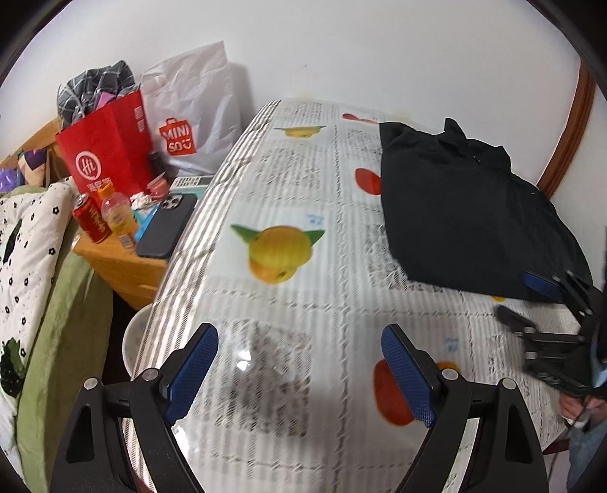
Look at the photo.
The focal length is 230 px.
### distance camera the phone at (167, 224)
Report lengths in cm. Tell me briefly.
Its depth is about 33.7 cm.

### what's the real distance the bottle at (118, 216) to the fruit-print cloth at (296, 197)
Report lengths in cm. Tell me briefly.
That's roughly 32.5 cm.

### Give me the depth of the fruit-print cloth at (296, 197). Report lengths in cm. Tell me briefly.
23.7 cm or so.

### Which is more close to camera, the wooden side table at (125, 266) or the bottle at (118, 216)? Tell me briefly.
The bottle is closer to the camera.

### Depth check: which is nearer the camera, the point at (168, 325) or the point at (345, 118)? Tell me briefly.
The point at (168, 325) is the nearer one.

